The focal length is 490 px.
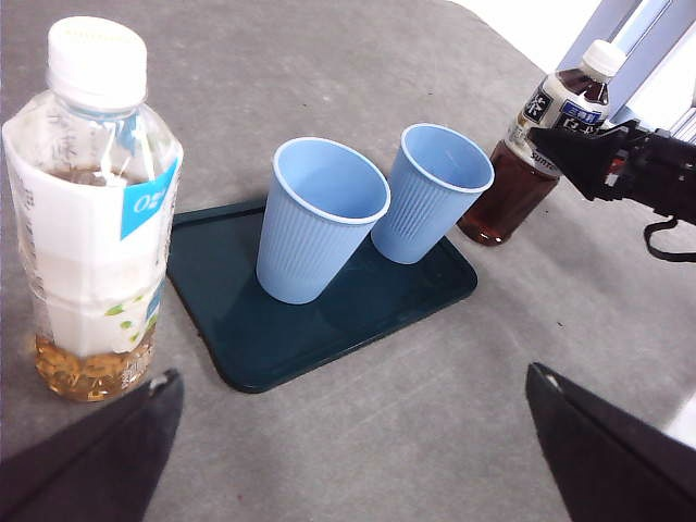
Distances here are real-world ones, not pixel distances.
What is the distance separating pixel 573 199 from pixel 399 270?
35.0cm

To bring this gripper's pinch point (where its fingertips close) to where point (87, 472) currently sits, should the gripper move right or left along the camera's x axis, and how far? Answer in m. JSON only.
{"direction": "left", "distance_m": 0.048}

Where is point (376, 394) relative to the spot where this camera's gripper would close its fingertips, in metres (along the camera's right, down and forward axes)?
(0.014, 0.069, 0.243)

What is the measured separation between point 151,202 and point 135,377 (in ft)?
0.48

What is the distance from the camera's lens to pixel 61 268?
8.02 inches

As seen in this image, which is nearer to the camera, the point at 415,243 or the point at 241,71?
the point at 415,243

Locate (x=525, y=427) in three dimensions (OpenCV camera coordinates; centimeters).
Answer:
(13.5, 13.2, 39.5)

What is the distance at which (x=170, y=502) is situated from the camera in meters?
0.27

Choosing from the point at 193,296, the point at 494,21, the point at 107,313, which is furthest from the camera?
the point at 494,21

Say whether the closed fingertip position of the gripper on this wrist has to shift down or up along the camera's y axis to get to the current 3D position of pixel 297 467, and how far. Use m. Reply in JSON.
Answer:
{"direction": "down", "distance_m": 0.099}

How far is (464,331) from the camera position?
1.443 feet

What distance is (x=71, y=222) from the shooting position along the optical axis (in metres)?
0.18

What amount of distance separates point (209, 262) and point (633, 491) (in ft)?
1.12

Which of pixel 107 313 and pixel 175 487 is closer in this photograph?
pixel 107 313

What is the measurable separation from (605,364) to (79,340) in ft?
1.46

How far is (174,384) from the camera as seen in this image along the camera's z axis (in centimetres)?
11.8

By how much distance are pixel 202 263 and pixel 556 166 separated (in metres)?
0.32

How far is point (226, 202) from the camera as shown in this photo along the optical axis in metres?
0.43

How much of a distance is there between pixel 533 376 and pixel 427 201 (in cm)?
28.8

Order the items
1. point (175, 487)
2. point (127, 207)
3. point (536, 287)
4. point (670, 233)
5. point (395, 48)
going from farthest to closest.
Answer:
point (395, 48), point (670, 233), point (536, 287), point (175, 487), point (127, 207)

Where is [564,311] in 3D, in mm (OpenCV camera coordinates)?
(214, 51, 509)

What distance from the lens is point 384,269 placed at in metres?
0.45

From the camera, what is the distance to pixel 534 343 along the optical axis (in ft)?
1.51

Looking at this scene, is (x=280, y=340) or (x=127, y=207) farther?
(x=280, y=340)

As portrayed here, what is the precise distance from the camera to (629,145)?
37.4 cm

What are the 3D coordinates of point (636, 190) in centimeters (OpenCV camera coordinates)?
(21.5, -5.5, 38.1)

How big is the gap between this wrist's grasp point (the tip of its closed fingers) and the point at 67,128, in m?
0.14
